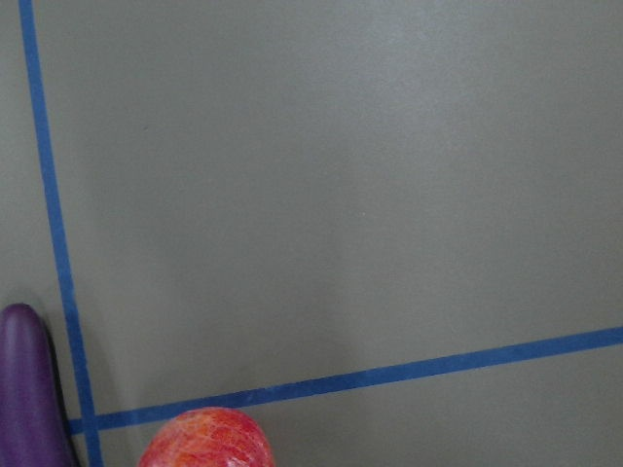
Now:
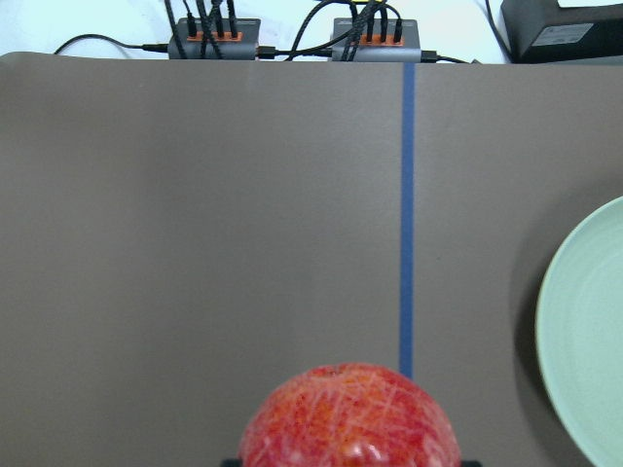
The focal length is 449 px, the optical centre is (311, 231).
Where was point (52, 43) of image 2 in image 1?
out of view
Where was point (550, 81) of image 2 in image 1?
out of view
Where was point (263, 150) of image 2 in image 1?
out of view
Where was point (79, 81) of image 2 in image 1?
out of view
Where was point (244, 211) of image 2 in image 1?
out of view
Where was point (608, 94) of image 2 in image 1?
out of view
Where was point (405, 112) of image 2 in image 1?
out of view
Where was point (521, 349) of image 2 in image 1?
out of view
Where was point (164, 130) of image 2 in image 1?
out of view
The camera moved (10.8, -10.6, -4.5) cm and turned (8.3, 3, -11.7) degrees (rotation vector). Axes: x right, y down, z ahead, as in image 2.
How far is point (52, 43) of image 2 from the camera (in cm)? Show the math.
Match in image 1: out of view, so can't triangulate
Depth by eye ≈ 55.4 cm
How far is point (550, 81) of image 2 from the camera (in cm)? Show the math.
Match in image 1: out of view, so can't triangulate
Depth by eye ≈ 38.4 cm
